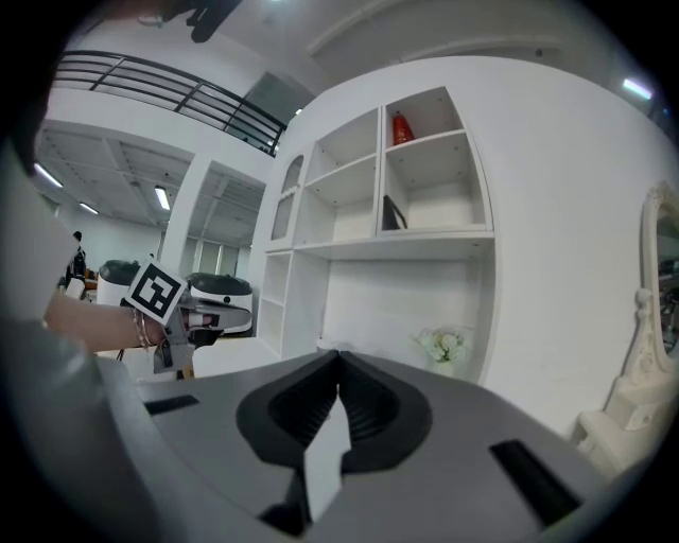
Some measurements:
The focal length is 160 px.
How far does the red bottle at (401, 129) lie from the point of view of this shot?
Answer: The depth is 492mm.
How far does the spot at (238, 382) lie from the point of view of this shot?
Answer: The depth is 61mm.
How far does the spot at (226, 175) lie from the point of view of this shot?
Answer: The depth is 1713mm.
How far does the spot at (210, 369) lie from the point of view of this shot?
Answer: The depth is 433mm.
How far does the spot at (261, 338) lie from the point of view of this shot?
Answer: The depth is 817mm.
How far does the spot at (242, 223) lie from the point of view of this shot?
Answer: The depth is 3766mm.
